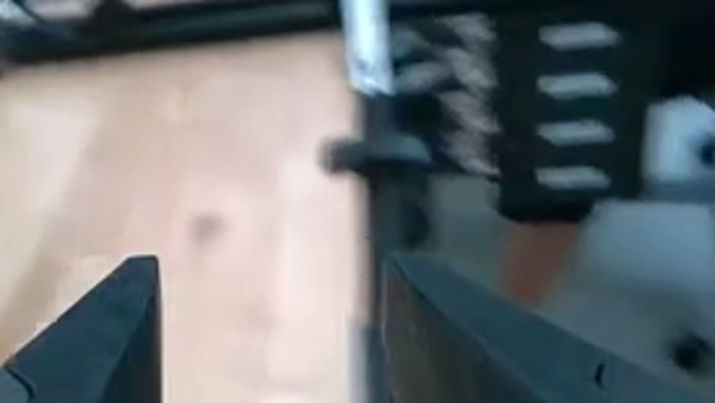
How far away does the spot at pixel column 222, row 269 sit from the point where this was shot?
It's roughly 0.443 meters from the lens.
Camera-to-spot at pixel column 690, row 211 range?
I'd estimate 1.839 meters.
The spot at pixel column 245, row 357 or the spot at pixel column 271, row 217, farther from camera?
The spot at pixel column 271, row 217 sits farther back.
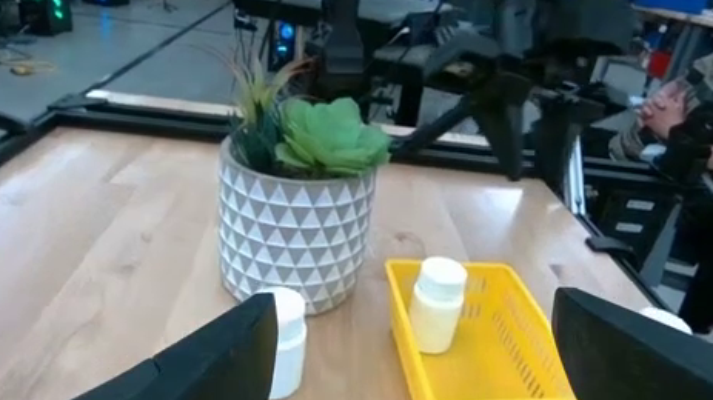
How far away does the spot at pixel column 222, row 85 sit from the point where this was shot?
It's roughly 3.372 meters from the lens.
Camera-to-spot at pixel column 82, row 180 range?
I'd estimate 0.588 meters.
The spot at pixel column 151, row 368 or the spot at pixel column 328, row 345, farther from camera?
The spot at pixel column 328, row 345 sits farther back.
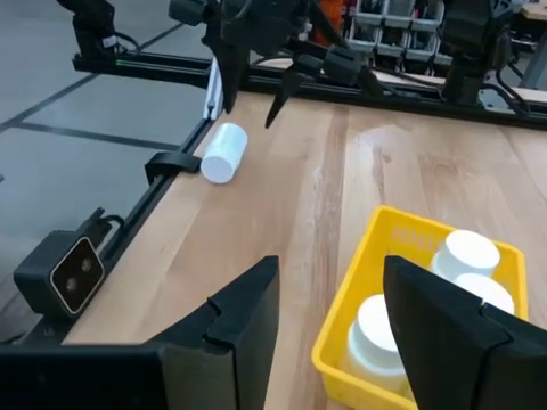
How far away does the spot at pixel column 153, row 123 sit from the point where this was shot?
It's roughly 2.249 meters from the lens.
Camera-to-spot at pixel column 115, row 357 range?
I'd estimate 0.035 meters.
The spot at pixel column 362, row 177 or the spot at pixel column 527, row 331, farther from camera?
The spot at pixel column 362, row 177 sits farther back.
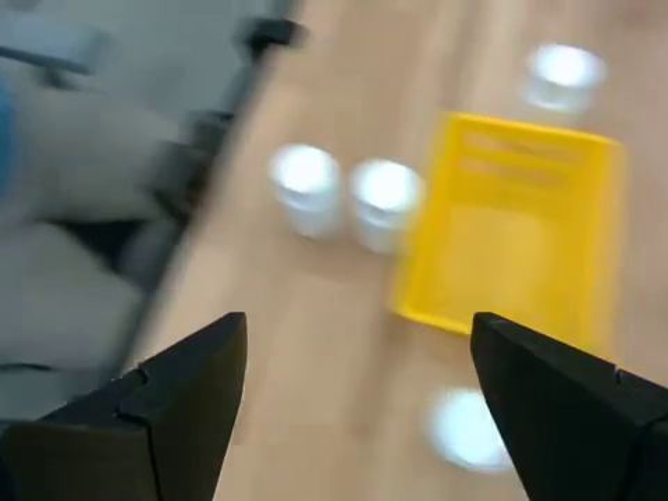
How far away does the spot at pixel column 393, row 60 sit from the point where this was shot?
It's roughly 0.417 meters from the lens.
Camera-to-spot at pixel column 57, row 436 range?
I'd estimate 0.041 meters.
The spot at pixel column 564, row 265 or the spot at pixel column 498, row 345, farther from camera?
The spot at pixel column 564, row 265 sits farther back.
